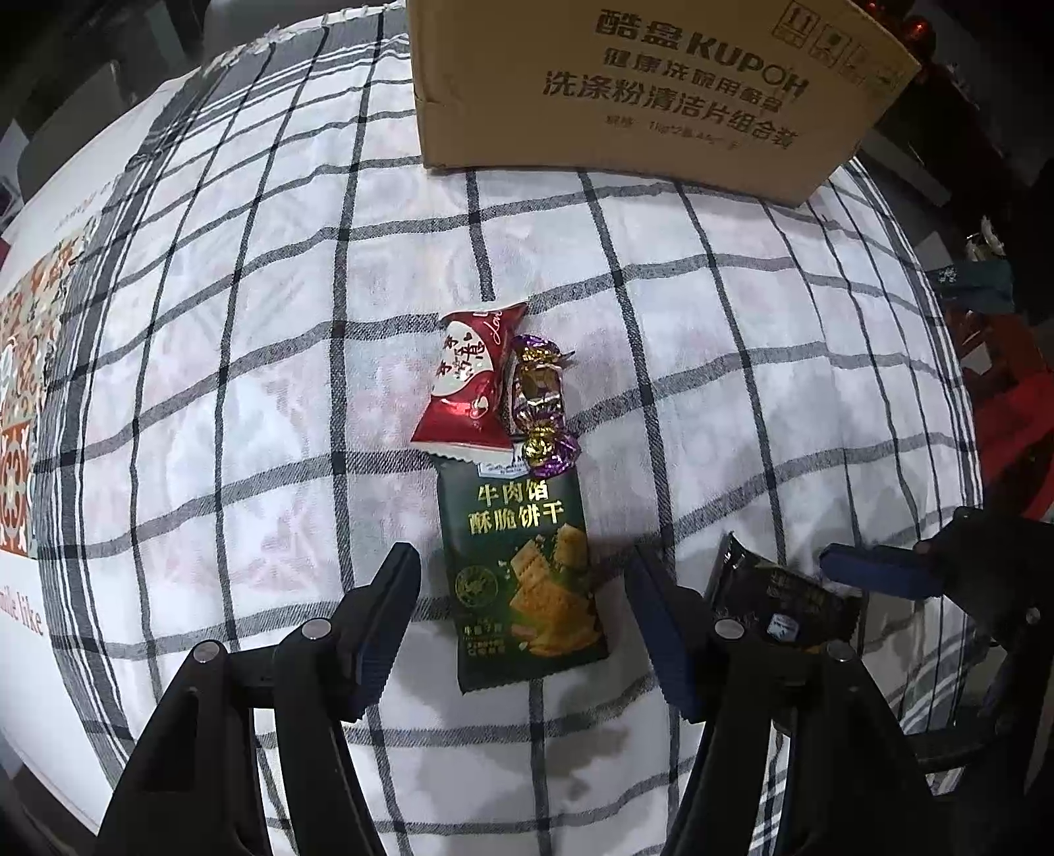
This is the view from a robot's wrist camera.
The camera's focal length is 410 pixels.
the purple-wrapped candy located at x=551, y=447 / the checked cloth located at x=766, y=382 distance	11.2 centimetres
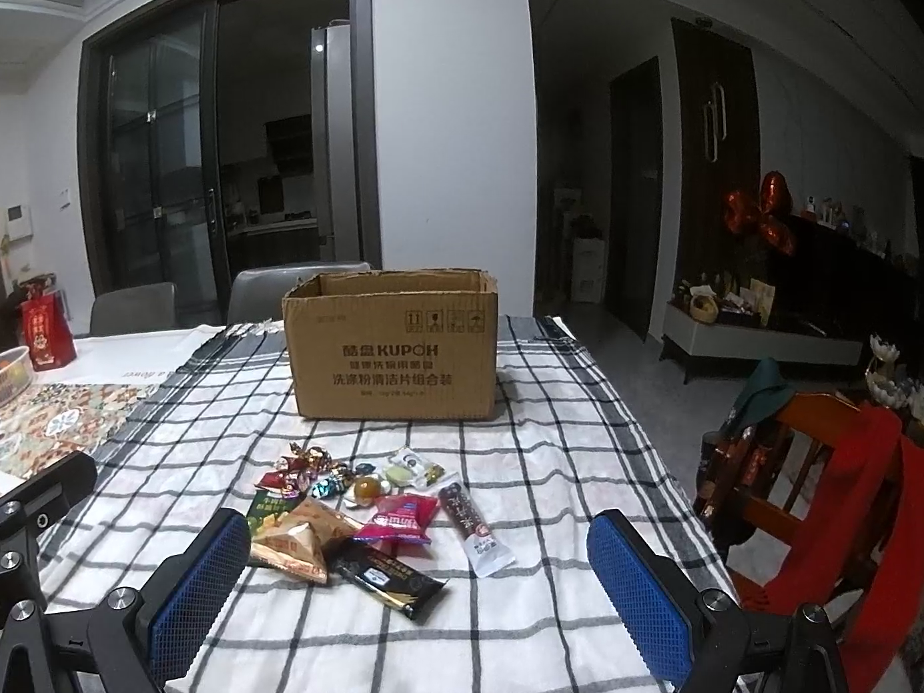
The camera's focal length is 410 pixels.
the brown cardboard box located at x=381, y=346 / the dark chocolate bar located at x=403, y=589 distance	25.6 centimetres
